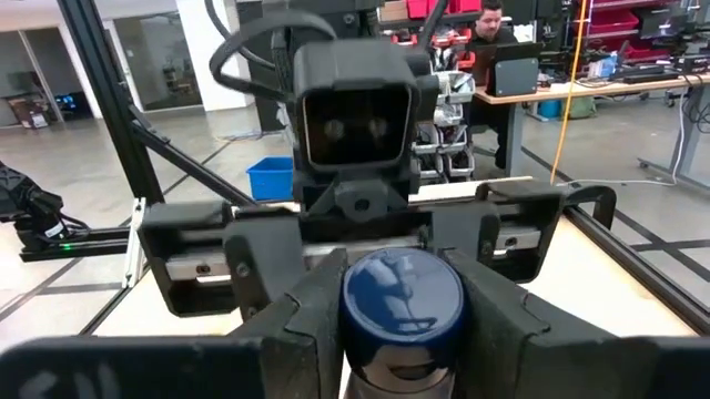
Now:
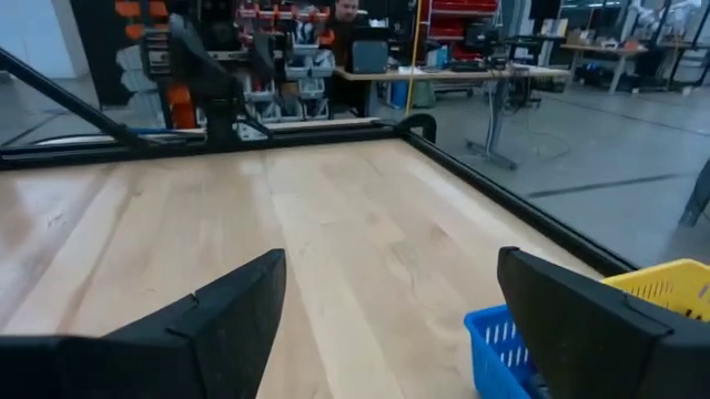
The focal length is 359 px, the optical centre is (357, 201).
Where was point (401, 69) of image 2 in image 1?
[554, 86]
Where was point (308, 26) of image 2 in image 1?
[447, 51]
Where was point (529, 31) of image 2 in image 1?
out of view
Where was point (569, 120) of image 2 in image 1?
out of view
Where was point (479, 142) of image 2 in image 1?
[660, 163]
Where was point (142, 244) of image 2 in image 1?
hidden
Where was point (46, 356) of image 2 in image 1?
on the gripper
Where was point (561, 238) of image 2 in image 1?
out of view
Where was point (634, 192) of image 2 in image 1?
out of view
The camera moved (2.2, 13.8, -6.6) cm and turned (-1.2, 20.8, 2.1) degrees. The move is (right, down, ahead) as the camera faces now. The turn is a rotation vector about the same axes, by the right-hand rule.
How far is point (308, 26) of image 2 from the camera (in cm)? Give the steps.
Match in image 1: (447, 51)
Lens distortion: small
Corrected for the turn = (447, 51) rotated by (1.2, -20.8, -2.1) degrees = (309, 44)
Parallax in y = 44 − 26 = 18 px
Pixels from centre = 44 − 201 = -157 px
Depth = (focal length × move down − pixels from centre × move ahead) / parallax = (359 × 13.8 − (-157) × (-6.6)) / 18 = (4954.2 − 1036.2) / 18 = 3918 / 18 = 217.7 cm
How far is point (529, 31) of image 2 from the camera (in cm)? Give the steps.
Match in image 1: out of view, so can't triangulate
Depth ≈ 438.7 cm
